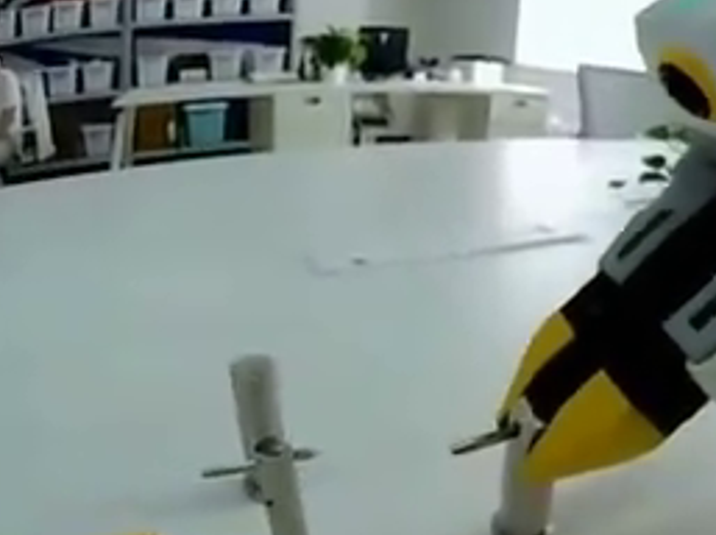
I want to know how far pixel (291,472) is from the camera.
18.9 cm

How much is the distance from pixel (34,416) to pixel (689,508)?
35.5 cm

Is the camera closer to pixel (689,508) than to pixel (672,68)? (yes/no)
no

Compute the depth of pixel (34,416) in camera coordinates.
30.5 cm

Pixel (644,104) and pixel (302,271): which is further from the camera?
pixel (644,104)

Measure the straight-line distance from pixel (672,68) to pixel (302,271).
39.6 cm

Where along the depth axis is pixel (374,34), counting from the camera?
373.7 cm

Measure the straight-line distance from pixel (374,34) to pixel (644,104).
245.9 cm

